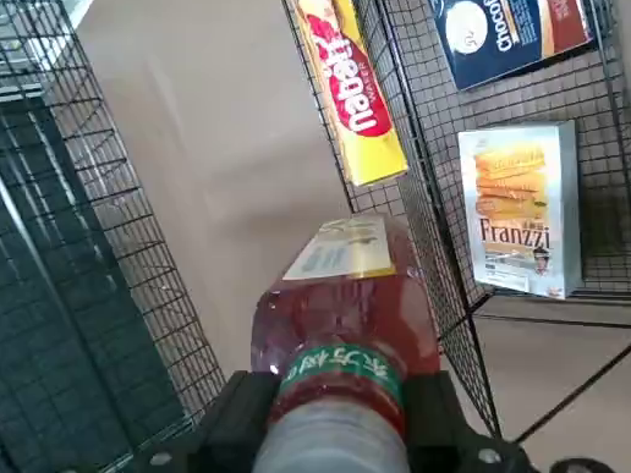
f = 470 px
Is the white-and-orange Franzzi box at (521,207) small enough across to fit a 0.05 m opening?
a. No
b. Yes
a
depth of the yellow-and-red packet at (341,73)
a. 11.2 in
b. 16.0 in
a
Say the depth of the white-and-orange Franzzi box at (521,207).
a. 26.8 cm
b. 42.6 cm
b
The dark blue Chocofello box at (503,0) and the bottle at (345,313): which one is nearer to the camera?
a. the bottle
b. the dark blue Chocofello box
a
